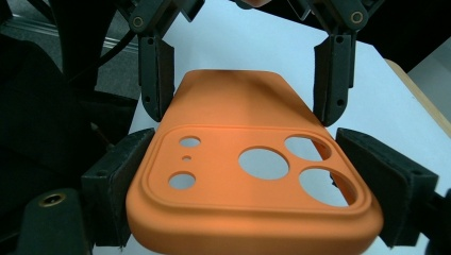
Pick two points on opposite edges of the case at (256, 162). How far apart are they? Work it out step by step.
True size ≈ 6.4 cm
Edge pixels: (143, 162), (349, 162)
Size in pixels = 349 − 143 = 206 px
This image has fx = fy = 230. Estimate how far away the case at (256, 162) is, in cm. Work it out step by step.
Depth = focal length × true size ÷ size in pixels = 230 × 6.4 ÷ 206 = 7.1 cm
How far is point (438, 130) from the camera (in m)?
0.402
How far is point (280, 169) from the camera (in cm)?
24.5
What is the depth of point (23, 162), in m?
0.197
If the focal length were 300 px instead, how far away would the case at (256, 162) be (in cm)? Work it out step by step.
Depth = focal length × true size ÷ size in pixels = 300 × 6.4 ÷ 206 = 9.3 cm
